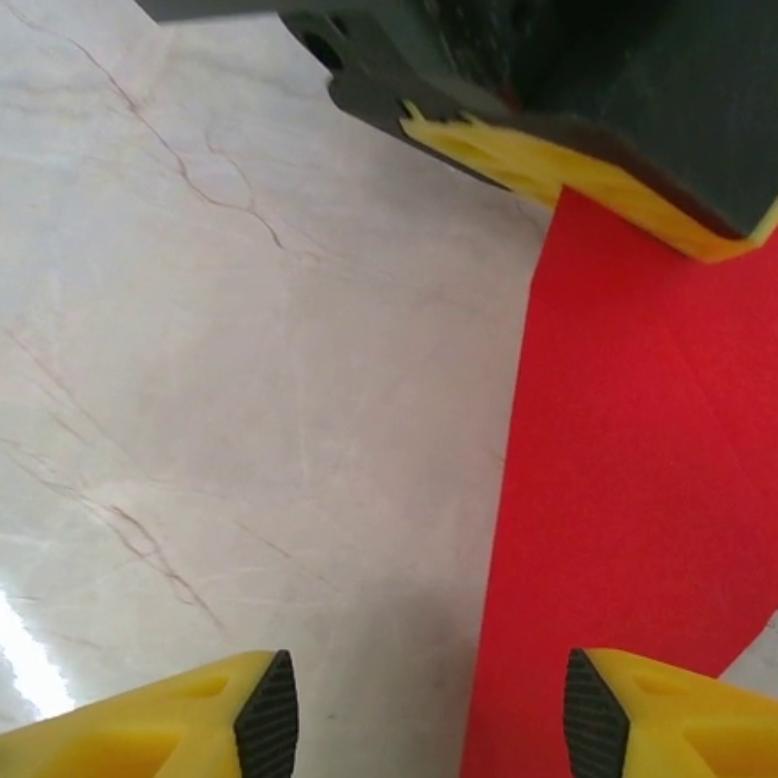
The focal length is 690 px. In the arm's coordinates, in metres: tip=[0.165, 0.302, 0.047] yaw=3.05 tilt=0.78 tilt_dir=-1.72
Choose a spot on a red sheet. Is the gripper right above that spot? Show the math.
Red sheet: pixel (699, 403)
Going straight down, the gripper lands at: (418, 677)
Gap right in the picture ~ 0.059 m
Gap up in the picture ~ 0.054 m
Picture right, in the arm's axes = (cos(yaw), sin(yaw)) = (cos(3.05), sin(3.05)) = (-0.996, 0.091)
Picture up, in the arm's axes = (-sin(yaw), cos(yaw)) = (-0.091, -0.996)
Move = gap right * picture right + gap up * picture up = 0.059 * (-0.996, 0.091) + 0.054 * (-0.091, -0.996) = (-0.064, -0.048) m
Goal = tip + move = (0.165, 0.302) + (-0.064, -0.048) = (0.101, 0.254) m
Length of the move = sqrt((-0.064)**2 + (-0.048)**2) = 0.080 m
Lined up (within 0.02 m)? 0.080 >= 0.02, so no
